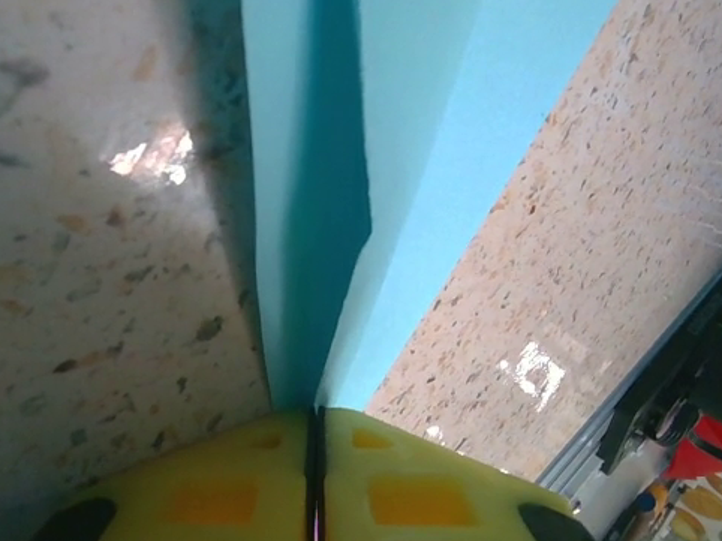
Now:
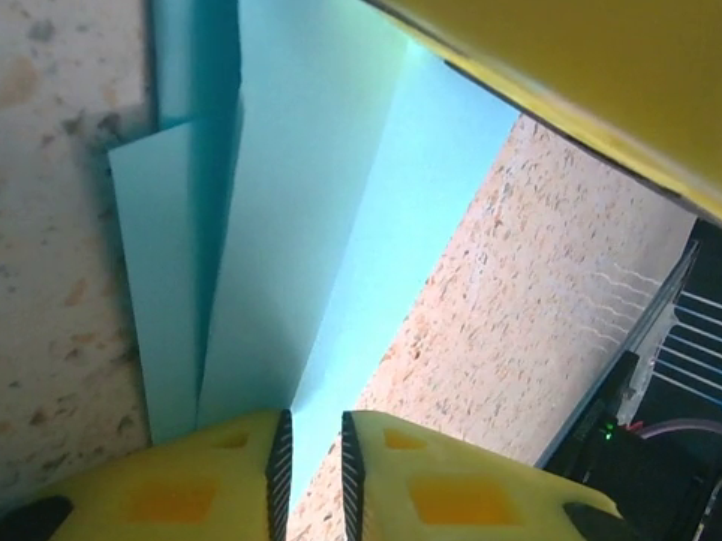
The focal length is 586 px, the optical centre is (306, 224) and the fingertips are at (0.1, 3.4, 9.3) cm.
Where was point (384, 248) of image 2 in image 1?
[500, 66]
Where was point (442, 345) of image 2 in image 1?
[560, 202]
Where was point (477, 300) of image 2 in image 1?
[601, 153]
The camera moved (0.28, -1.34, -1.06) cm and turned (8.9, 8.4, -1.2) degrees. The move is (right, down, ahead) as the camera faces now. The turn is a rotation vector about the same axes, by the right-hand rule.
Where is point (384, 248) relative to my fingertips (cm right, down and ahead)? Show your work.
In image 1: (500, 66)
Lens distortion: small
Corrected for the turn = (500, 66) rotated by (-8.9, -8.4, 1.2) degrees = (406, 167)
Parallax in y = 167 - 248 = -81 px
Pixels from centre = 167 - 224 = -57 px
Depth = (focal length × move down - pixels from centre × move ahead) / parallax = (586 × (-1.34) - (-57) × (-1.06)) / (-81) = (-785.24 - 60.42) / (-81) = -845.66 / (-81) = 10.4 cm
Right of the camera = (x - centre x) × depth / focal length = (384 - 306) × 10.4 / 586 = 1.4 cm
Down from the camera = (y - centre y) × depth / focal length = (248 - 224) × 10.4 / 586 = 0.4 cm
Offset = (right, down, depth) - fingertips = (1.4, 0.4, 10.4) - (0.1, 3.4, 9.3) = (1.3, -3.0, 1.1) cm
Between the fingers? no
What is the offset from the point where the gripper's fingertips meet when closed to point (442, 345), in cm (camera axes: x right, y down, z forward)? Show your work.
In image 1: (560, 202)
Lens distortion: small
Corrected for the turn = (560, 202) rotated by (-8.9, -8.4, 1.2) degrees = (464, 297)
Parallax in y = 297 - 345 = -48 px
Pixels from centre = 297 - 224 = 73 px
Depth = (focal length × move down - pixels from centre × move ahead) / parallax = (586 × (-1.34) - 73 × (-1.06)) / (-48) = (-785.24 - (-77.38)) / (-48) = -707.86 / (-48) = 14.7 cm
Right of the camera = (x - centre x) × depth / focal length = (442 - 306) × 14.7 / 586 = 3.4 cm
Down from the camera = (y - centre y) × depth / focal length = (345 - 224) × 14.7 / 586 = 3.0 cm
Offset = (right, down, depth) - fingertips = (3.4, 3.0, 14.7) - (0.1, 3.4, 9.3) = (3.3, -0.4, 5.4) cm
Between the fingers? no
